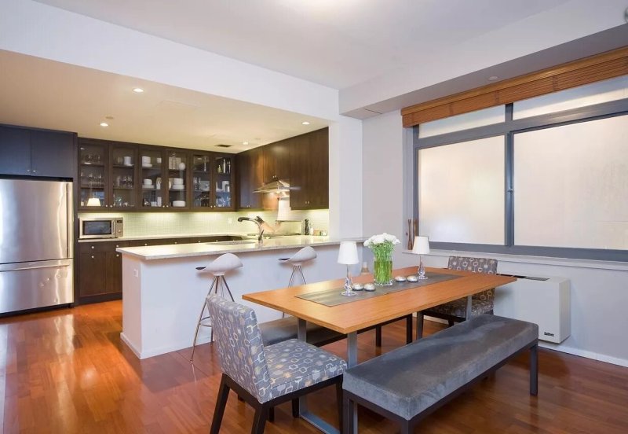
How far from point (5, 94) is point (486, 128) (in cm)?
492

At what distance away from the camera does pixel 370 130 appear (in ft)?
16.4

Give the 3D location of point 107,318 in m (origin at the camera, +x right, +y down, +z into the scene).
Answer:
(-2.59, 1.26, 4.58)

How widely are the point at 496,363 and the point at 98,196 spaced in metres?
5.85

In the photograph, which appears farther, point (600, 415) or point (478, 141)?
point (478, 141)

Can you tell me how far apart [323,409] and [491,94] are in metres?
3.32

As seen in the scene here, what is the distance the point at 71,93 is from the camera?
11.7 feet

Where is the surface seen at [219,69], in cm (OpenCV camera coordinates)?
(-95, -148, 368)

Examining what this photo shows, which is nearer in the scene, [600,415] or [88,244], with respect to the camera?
[600,415]

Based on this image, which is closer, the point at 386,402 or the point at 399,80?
the point at 386,402

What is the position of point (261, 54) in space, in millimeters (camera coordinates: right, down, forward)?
(-522, -1621, 3658)

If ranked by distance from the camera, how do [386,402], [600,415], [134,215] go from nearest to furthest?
[386,402] < [600,415] < [134,215]

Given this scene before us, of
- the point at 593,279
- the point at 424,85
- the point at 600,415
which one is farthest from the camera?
the point at 424,85

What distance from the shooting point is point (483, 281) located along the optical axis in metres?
2.87

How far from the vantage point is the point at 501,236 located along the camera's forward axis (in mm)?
3877

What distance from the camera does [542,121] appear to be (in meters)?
3.48

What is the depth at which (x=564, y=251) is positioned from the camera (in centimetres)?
342

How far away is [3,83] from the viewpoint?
3320mm

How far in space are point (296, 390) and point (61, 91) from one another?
11.6 feet

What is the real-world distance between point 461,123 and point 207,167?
4.55m

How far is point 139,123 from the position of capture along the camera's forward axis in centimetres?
473

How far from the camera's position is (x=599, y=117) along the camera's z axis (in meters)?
3.18

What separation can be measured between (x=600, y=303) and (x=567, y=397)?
1062 mm
